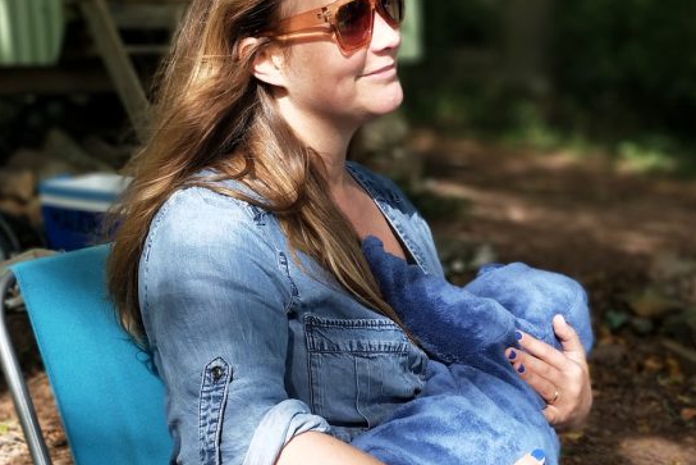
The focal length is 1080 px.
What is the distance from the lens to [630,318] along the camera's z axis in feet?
17.8

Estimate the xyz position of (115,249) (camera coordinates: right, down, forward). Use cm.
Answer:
(-43, 3, 201)

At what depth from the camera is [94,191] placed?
536cm

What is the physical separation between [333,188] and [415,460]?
2.07 feet

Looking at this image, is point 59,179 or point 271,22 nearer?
point 271,22

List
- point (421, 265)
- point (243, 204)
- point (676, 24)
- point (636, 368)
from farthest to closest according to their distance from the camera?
point (676, 24)
point (636, 368)
point (421, 265)
point (243, 204)

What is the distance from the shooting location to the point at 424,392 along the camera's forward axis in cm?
203

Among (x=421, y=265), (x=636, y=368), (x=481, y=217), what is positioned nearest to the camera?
(x=421, y=265)

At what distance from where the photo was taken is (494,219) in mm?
8644

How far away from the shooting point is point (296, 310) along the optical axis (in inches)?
75.2

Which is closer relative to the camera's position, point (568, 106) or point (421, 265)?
point (421, 265)

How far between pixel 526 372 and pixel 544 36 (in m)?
13.8

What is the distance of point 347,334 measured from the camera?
1.95m

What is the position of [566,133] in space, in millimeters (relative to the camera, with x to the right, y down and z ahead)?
(2909, -1311, 14484)

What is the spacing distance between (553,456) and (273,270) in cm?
61

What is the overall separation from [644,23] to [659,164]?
366 cm

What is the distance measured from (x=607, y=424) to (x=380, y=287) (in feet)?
8.14

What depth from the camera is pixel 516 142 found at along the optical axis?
13.8 m

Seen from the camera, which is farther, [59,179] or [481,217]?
[481,217]

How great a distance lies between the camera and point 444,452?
6.07ft

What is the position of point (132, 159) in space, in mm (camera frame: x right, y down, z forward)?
(-451, -152, 2274)

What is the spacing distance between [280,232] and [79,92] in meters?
6.39

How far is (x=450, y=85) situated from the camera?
16.9m
